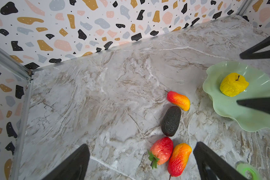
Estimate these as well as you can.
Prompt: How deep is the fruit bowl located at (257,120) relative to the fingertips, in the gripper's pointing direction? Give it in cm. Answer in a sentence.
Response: Counting only the direction the gripper points, the fruit bowl located at (257,120) is ahead of the jaw tips by 17.6 cm.

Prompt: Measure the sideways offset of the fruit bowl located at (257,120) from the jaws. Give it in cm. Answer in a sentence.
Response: The left/right gap between the gripper fingers and the fruit bowl located at (257,120) measures 33.9 cm to the right.

